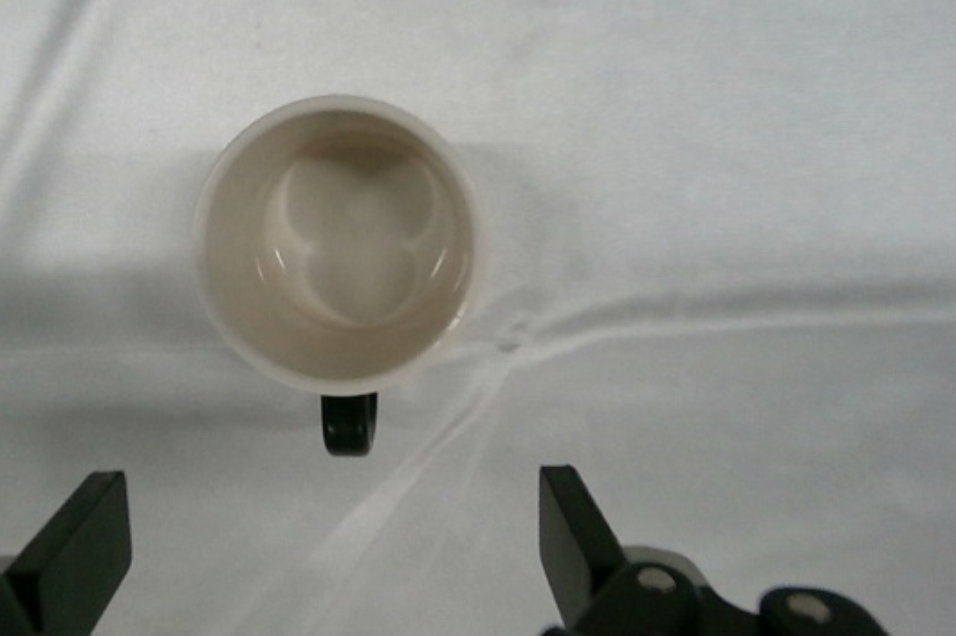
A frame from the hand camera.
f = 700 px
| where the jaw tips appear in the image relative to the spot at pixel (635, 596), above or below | above |
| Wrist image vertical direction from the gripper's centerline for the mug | up |
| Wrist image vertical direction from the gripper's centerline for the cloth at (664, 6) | up |
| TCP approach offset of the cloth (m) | 0.141 |
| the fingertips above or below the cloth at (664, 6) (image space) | below |
